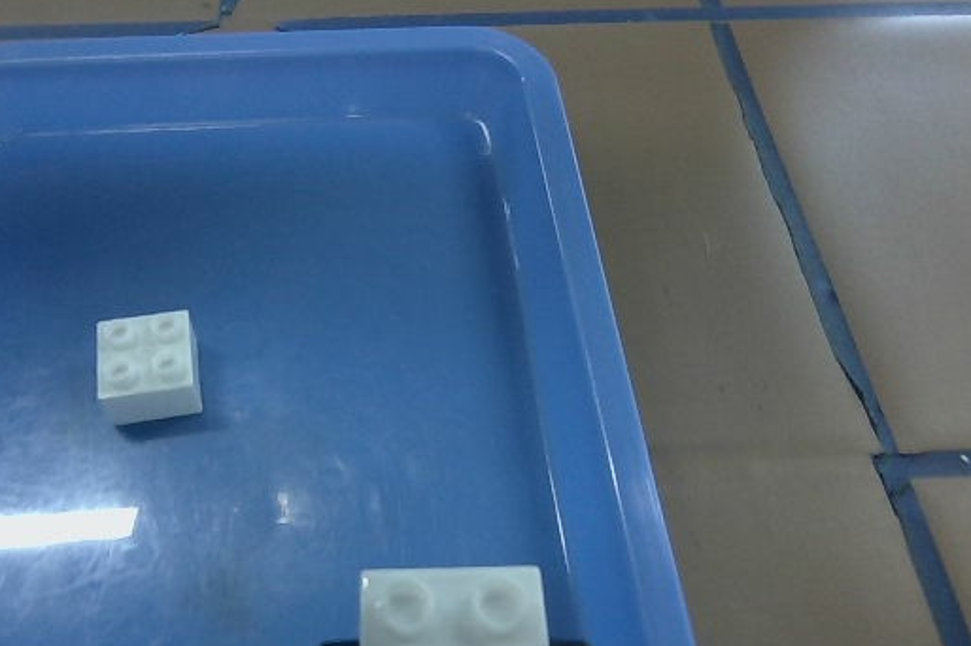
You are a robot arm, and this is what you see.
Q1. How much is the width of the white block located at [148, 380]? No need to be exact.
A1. 3cm

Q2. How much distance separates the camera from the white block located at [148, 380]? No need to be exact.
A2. 30cm

